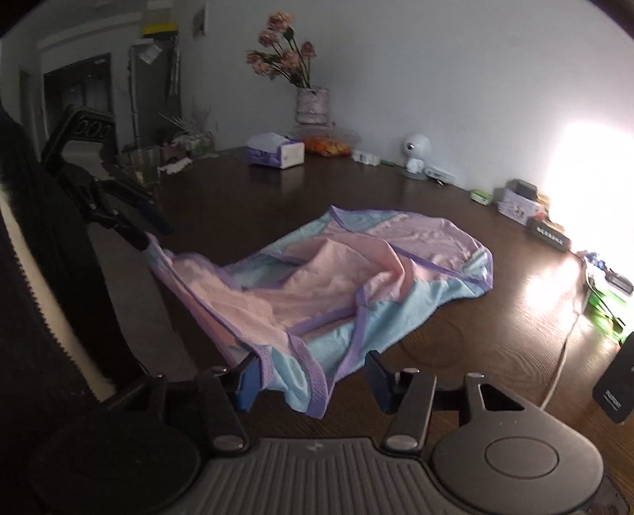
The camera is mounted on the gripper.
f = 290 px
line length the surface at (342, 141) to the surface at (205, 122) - 1827 mm
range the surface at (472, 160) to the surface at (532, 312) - 556 mm
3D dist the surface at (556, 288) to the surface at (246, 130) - 1869 mm
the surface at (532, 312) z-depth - 329 mm
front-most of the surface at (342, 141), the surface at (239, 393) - The surface at (239, 393)
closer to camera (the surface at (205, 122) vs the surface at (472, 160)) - The surface at (472, 160)
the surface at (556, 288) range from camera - 374 mm
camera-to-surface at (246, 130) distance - 1685 mm
